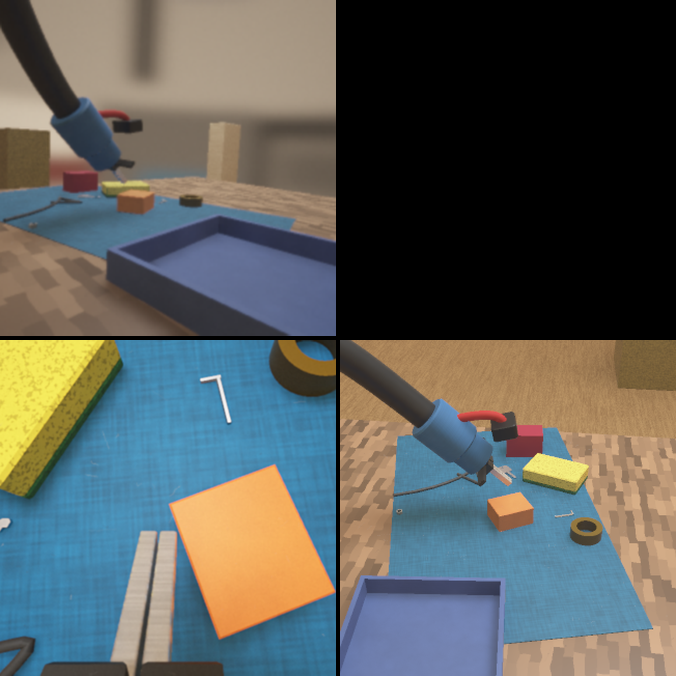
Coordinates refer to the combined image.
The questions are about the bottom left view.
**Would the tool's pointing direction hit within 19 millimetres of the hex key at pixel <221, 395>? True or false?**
False

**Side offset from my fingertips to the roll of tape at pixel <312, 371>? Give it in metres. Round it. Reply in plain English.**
The horizontal offset in the image from the tool tip to the roll of tape at pixel <312, 371> is 0.08 metres right.

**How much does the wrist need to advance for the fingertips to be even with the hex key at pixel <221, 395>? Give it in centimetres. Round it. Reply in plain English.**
For the fingertips to be even with the hex key at pixel <221, 395>, the arm must advance 10 centimetres.

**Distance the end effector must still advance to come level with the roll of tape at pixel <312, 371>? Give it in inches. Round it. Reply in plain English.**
For the fingertips to be even with the roll of tape at pixel <312, 371>, the arm must advance 3 inches.

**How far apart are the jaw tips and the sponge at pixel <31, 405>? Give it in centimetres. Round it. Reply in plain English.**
The gap from the gripper tips to the sponge at pixel <31, 405> is around 10 centimetres.

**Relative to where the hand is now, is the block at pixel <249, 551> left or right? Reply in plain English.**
Compared with the jaws, the block at pixel <249, 551> is off to the right.

